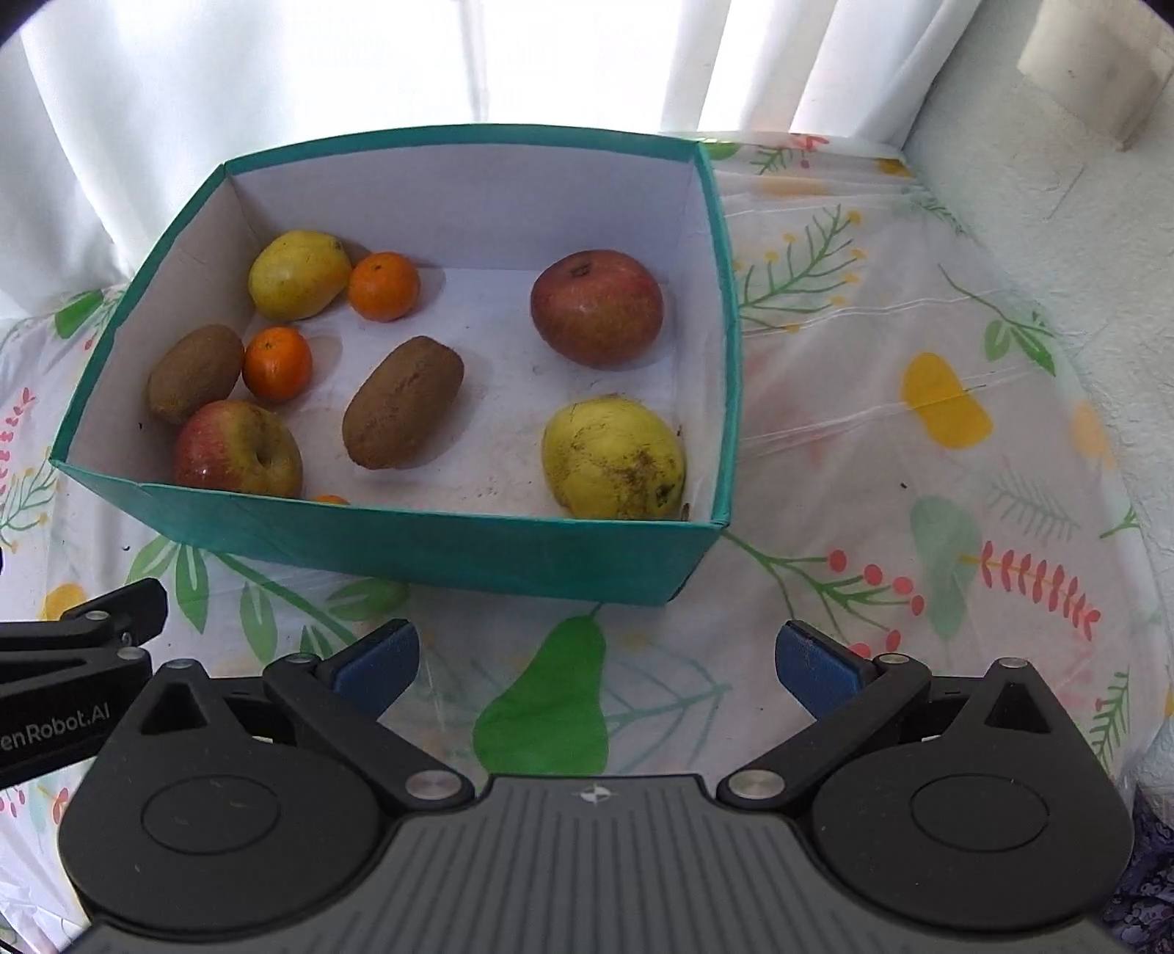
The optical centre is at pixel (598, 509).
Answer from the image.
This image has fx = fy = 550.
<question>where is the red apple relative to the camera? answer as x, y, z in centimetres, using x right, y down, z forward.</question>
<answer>0.1, -8.8, 25.2</answer>
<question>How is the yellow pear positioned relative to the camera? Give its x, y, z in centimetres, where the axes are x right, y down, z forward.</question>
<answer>0.7, -1.3, 21.6</answer>
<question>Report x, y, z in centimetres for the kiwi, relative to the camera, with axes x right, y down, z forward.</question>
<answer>-9.1, -4.3, 24.5</answer>
